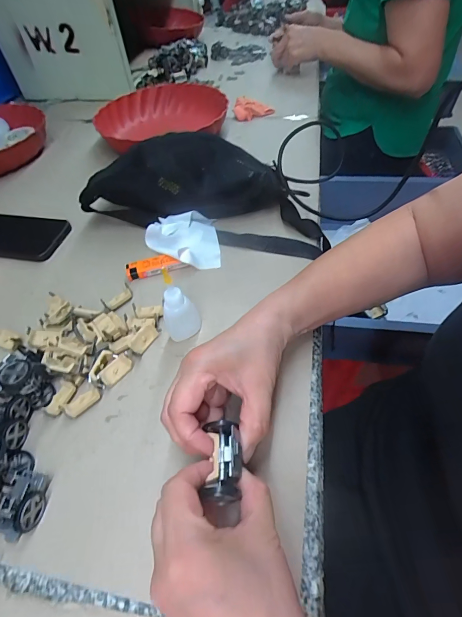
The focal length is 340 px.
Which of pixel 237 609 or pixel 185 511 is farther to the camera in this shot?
pixel 185 511

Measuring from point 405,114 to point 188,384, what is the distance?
0.897 m

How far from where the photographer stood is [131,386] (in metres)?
0.326

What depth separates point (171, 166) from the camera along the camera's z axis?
419mm

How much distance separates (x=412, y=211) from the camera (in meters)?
0.322

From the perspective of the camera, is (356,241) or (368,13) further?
(368,13)

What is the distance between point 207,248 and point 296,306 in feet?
0.607

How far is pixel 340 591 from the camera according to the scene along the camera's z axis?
0.998 feet

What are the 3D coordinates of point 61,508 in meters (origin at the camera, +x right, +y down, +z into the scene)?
(-0.133, 0.156, 0.264)

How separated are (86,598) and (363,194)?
805mm

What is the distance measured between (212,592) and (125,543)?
0.119 meters

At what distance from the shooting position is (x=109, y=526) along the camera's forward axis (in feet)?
0.838

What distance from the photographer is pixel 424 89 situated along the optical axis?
2.252 feet

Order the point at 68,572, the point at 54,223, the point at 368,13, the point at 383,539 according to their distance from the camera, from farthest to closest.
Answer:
the point at 368,13, the point at 54,223, the point at 383,539, the point at 68,572

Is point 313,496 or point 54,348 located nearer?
point 313,496

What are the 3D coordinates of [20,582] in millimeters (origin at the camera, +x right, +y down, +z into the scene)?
(-148, 193, 237)

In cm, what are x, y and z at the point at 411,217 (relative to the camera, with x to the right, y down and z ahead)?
(17.1, -8.6, 31.9)

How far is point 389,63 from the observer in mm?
661

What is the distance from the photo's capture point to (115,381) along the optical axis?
0.326 metres

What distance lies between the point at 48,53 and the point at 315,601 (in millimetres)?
1101

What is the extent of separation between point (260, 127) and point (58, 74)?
1.889ft

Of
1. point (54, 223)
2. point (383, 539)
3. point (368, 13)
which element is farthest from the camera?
point (368, 13)

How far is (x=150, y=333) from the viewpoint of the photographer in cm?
35.2
